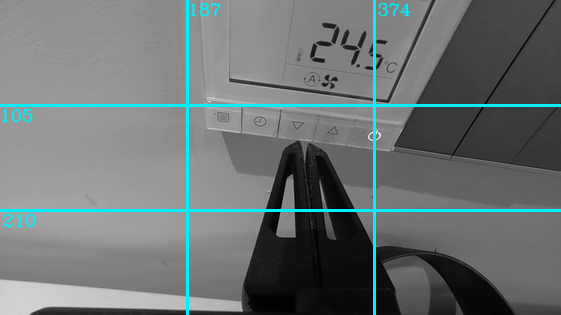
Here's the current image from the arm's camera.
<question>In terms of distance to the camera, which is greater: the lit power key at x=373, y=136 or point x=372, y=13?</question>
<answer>The lit power key at x=373, y=136</answer>
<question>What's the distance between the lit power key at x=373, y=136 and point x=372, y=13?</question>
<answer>~5.1 centimetres</answer>
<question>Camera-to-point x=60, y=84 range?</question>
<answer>~13.3 centimetres</answer>
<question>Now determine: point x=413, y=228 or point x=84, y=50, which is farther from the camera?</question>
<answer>Point x=413, y=228</answer>
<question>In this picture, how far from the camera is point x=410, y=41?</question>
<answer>~9.7 centimetres</answer>
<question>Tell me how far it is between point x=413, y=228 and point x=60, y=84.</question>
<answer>~22.7 centimetres</answer>
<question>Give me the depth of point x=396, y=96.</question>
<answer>~11.2 centimetres</answer>
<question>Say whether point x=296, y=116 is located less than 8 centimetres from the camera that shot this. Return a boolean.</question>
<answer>False</answer>
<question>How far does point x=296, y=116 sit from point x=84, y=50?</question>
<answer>~9.5 centimetres</answer>
